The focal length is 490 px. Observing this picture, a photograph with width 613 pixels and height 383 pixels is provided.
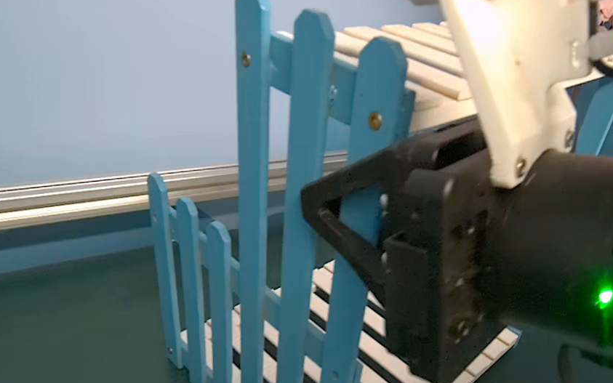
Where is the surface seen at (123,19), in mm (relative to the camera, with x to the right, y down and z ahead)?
(-170, -147, 524)

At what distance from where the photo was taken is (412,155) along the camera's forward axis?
0.15m

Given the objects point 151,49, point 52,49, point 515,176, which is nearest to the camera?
point 515,176

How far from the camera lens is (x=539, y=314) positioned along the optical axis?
0.408 feet

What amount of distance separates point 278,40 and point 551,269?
0.464 ft

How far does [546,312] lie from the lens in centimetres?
12.2

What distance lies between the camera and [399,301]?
14.3 centimetres

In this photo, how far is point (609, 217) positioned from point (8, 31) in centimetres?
50.9

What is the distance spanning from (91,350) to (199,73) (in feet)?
0.99

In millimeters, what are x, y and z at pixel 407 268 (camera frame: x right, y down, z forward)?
(30, 22, 139)

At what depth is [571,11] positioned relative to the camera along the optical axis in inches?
5.25

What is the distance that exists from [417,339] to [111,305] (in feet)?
1.25

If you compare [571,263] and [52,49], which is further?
[52,49]

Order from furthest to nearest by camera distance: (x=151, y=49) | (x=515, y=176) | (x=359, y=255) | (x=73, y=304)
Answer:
(x=151, y=49), (x=73, y=304), (x=359, y=255), (x=515, y=176)

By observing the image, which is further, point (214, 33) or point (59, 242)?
point (214, 33)

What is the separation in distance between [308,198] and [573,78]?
10.0cm

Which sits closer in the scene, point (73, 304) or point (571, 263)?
point (571, 263)

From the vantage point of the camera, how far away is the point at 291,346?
251 mm

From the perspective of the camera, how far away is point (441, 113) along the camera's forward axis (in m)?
0.18

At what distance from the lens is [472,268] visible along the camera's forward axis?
13.6 cm

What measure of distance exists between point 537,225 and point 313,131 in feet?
0.33

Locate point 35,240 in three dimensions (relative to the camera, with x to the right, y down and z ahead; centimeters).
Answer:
(-26.4, 5.0, 51.1)

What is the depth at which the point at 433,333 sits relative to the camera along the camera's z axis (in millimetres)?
136
